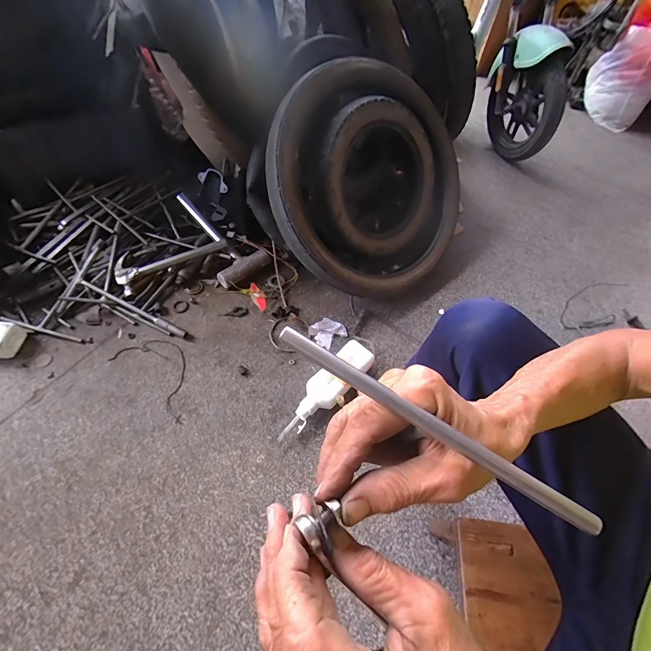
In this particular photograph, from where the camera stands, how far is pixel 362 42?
99.7 cm

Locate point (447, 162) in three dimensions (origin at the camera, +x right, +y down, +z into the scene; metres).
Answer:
(0.344, -0.460, 0.978)

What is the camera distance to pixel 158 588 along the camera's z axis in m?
0.583

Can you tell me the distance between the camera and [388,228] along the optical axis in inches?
44.47

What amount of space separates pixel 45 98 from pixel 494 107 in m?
1.580

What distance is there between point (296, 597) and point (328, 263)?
703 millimetres

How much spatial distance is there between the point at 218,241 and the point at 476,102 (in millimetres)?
1459

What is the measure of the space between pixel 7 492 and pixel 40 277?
530mm

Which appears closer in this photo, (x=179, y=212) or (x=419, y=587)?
(x=419, y=587)

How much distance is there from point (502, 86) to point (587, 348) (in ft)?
5.116

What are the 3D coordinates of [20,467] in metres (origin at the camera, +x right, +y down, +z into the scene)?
(-0.591, 0.275, 0.670)

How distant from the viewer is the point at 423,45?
935 millimetres

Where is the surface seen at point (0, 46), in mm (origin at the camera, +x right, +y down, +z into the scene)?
(-786, -675, 836)

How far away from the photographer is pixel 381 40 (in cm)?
95.9

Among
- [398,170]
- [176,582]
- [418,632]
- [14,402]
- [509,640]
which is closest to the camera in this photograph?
[418,632]

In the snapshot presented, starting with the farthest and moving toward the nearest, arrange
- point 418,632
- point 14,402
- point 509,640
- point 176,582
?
point 14,402
point 176,582
point 509,640
point 418,632

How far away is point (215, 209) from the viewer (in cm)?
105.8

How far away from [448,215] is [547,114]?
2.281ft

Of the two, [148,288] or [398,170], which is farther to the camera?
[398,170]

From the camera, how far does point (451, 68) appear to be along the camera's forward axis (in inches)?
37.84

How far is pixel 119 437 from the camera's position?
0.714 meters

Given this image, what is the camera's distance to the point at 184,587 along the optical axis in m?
0.586

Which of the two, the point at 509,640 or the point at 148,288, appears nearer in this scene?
the point at 509,640
